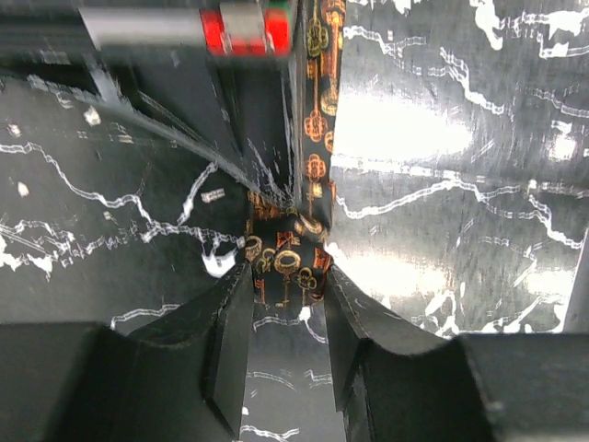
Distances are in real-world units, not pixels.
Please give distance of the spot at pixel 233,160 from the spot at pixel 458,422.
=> approx. 11.8 cm
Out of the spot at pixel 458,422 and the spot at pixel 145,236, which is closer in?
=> the spot at pixel 458,422
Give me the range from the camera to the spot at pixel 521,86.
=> approx. 17.4 cm
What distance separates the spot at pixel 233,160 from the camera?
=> approx. 14.0 cm
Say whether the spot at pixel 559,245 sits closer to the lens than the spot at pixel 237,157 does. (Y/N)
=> N
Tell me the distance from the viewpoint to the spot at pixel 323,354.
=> approx. 19.6 cm
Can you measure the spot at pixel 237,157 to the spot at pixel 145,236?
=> approx. 7.1 cm
